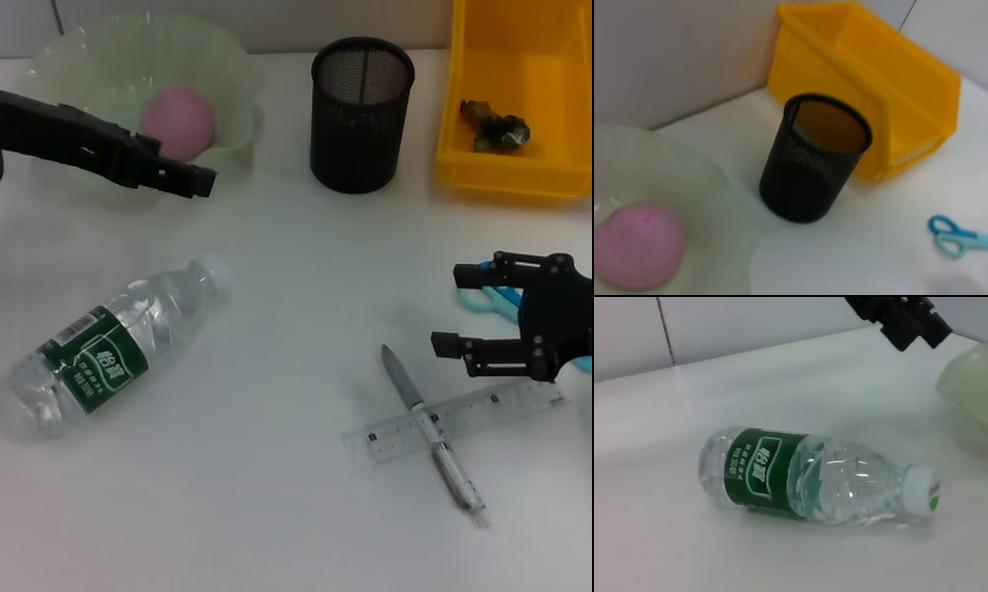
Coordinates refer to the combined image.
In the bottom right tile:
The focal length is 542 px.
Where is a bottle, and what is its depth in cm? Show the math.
Pixel: (815, 477)
Edges: (699, 461), (939, 497)
Size in the image = √((939 - 699)² + (497 - 461)²) = 243 px
Physical size ≈ 18.0 cm
Distance from the camera = focal length × physical size / size in the image = 542 × 18.0 / 243 = 40.1 cm
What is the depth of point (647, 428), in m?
0.598
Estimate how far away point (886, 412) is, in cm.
57.5
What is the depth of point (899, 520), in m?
0.388
